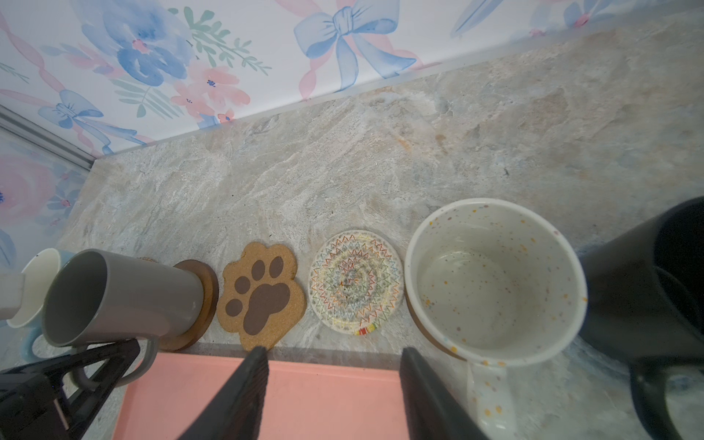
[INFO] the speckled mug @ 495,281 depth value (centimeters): 21.3
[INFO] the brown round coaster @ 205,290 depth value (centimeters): 32.1
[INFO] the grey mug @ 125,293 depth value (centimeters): 22.8
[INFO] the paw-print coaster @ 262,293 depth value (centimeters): 29.7
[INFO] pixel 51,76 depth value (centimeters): 42.3
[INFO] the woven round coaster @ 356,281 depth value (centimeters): 26.5
